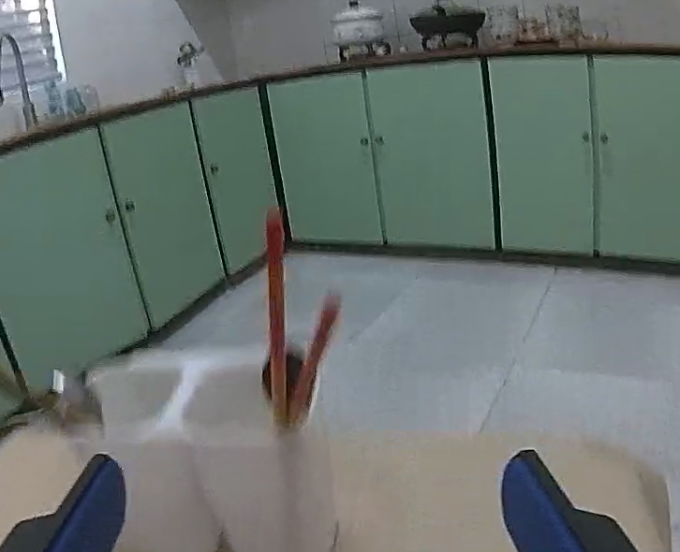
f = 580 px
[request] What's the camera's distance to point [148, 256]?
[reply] around 1.820 meters
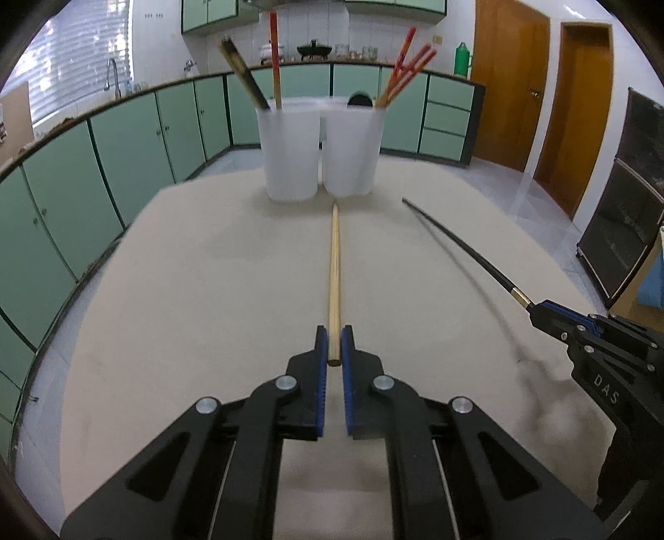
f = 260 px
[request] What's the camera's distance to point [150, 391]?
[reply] around 0.135 meters
